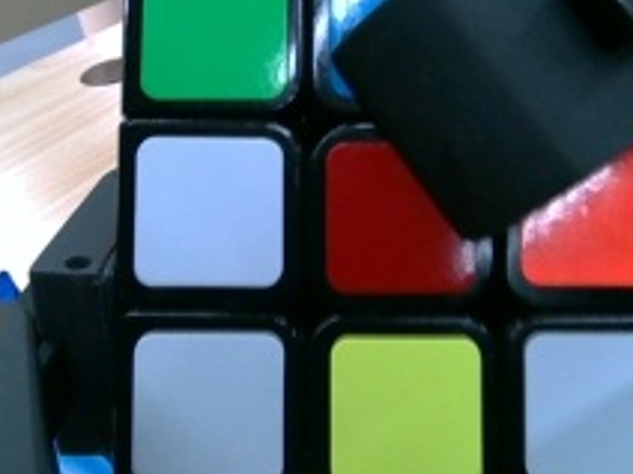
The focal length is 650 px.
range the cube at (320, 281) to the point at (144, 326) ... 0.020 m.
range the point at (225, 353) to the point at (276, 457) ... 0.013 m.
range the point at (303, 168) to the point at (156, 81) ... 0.019 m.
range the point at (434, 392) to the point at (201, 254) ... 0.029 m.
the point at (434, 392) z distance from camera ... 0.070 m.
